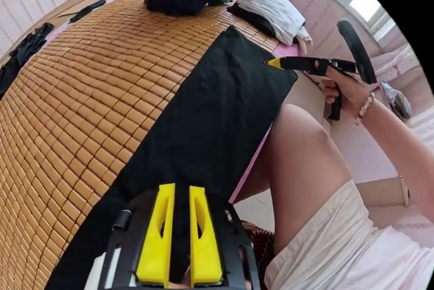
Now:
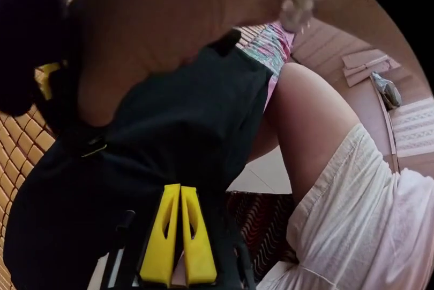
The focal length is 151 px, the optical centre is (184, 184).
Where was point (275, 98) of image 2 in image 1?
[270, 144]
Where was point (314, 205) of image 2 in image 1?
[286, 259]
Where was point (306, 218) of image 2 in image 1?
[279, 268]
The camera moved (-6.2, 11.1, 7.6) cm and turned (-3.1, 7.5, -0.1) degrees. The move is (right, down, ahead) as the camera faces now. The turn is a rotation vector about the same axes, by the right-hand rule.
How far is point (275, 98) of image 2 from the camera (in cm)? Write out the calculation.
Same point in image 1: (270, 144)
Lens distortion: too large to triangulate
Depth by eye: about 34.2 cm
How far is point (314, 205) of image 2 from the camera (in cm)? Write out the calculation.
Same point in image 1: (286, 259)
Lens distortion: too large to triangulate
Depth by eye: about 22.2 cm
